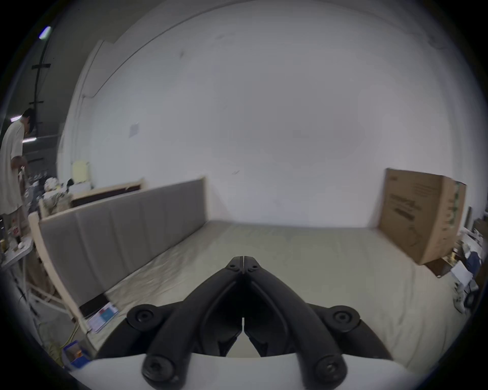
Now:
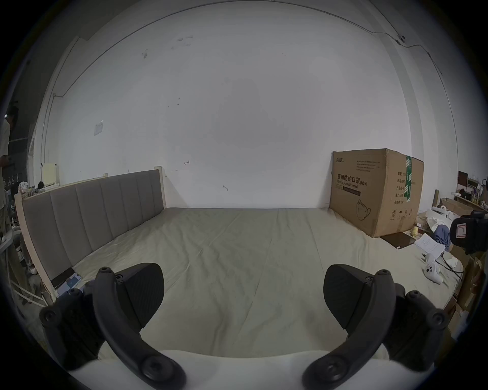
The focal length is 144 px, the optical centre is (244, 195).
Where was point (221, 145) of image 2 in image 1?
[274, 157]
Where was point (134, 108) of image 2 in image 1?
[172, 111]
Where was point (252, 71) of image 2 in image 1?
[303, 76]
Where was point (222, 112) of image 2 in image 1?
[274, 120]
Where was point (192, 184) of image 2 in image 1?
[239, 197]
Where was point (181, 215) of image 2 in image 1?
[228, 231]
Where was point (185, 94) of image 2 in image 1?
[230, 98]
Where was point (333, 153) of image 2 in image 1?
[387, 170]
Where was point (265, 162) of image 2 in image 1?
[321, 178]
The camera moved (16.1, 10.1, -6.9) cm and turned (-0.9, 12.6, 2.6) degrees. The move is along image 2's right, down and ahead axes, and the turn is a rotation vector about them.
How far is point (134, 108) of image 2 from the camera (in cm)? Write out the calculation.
Same point in image 1: (172, 111)
Lens distortion: too large to triangulate
Depth by eye ~ 104.2 cm
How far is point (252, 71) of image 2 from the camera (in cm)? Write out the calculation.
Same point in image 1: (303, 76)
Lens distortion: too large to triangulate
Depth by eye ~ 95.0 cm
